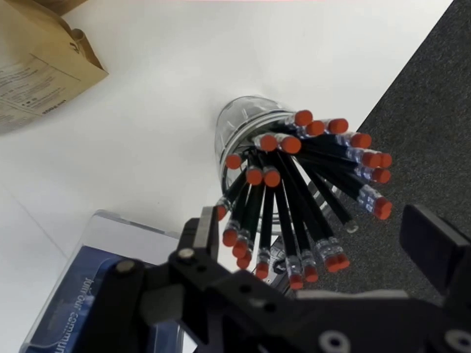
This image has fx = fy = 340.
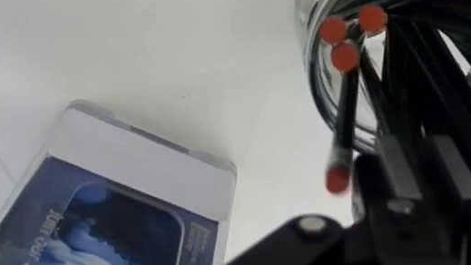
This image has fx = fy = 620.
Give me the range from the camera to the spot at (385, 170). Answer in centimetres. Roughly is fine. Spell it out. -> fifteen centimetres
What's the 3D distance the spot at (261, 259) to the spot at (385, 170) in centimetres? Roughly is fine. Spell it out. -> five centimetres
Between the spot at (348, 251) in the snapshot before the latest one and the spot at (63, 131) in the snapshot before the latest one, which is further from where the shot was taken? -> the spot at (348, 251) in the snapshot before the latest one
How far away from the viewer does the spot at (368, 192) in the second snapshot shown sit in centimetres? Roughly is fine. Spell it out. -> fourteen centimetres
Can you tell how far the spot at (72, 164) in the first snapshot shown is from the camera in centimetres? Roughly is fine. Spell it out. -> thirty-three centimetres
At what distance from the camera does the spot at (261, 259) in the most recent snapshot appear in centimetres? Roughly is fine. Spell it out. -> eleven centimetres
